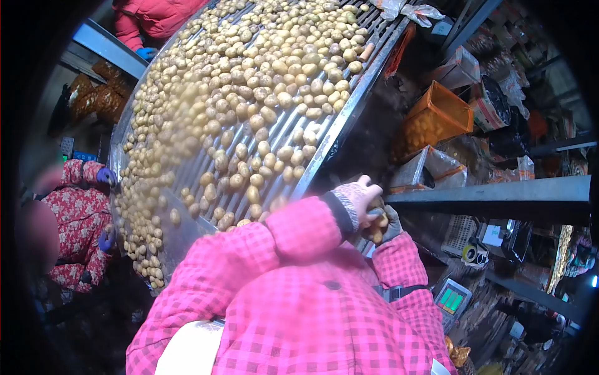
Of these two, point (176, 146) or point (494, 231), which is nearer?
point (176, 146)

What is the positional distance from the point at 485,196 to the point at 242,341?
53.7 centimetres

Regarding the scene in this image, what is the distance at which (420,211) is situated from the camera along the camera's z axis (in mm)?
1375

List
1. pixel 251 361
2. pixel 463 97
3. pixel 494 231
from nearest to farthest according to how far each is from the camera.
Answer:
pixel 251 361
pixel 494 231
pixel 463 97

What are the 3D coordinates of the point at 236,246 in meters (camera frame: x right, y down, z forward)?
(-0.118, 0.059, 0.281)

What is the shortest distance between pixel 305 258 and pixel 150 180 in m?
0.64

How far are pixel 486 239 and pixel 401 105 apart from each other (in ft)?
3.94

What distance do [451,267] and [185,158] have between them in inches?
77.26

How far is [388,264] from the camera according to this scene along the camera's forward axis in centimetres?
40.0

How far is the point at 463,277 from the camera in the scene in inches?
50.56

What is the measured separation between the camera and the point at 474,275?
1.26 meters

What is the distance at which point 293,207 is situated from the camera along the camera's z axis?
1.087ft

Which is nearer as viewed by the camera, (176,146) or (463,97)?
(176,146)

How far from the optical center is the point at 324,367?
0.11 metres

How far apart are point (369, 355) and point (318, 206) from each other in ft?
0.78

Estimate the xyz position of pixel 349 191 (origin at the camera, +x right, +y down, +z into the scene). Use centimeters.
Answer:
(6.9, -3.2, 35.0)

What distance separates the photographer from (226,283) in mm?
231

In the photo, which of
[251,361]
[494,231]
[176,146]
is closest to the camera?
[251,361]

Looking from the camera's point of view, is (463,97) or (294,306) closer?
(294,306)

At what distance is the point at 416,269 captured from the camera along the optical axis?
1.225ft

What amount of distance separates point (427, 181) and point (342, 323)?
111.5 centimetres

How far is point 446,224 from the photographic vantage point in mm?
1300

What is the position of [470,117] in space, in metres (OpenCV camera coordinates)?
(0.856, -0.495, 0.684)
